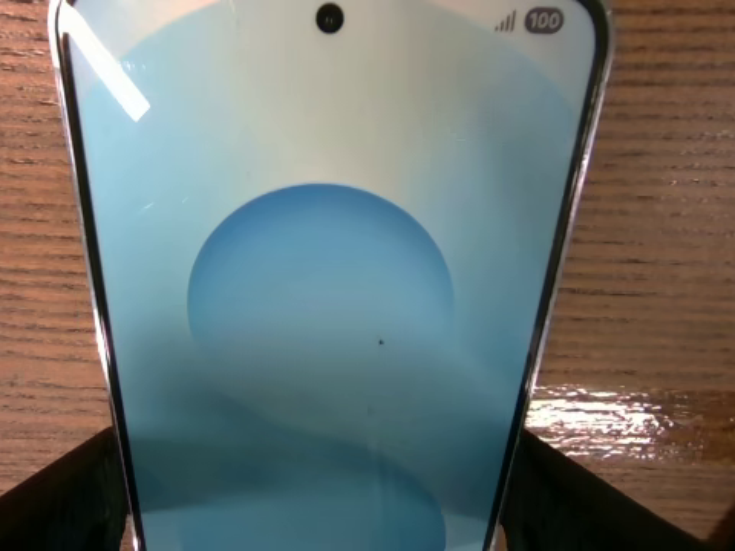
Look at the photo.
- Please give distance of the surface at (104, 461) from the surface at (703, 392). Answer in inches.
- It comes to 4.3 in.
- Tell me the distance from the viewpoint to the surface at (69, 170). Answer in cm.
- Maybe 7.3 cm.
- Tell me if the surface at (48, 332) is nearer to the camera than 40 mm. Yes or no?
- No
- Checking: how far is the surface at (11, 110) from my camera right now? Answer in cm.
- The depth is 6.9 cm.
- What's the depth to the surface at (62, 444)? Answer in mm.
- Roughly 92 mm from the viewpoint.
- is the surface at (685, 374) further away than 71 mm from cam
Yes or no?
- Yes
